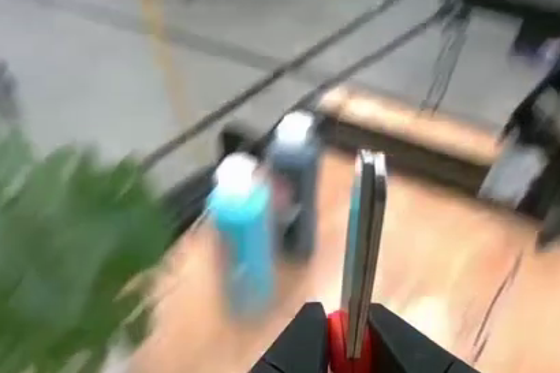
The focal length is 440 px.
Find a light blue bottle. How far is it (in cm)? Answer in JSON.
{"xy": [238, 201], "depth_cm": 34.4}
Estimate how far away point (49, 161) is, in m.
0.261
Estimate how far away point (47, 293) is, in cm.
22.4
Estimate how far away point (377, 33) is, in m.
3.100
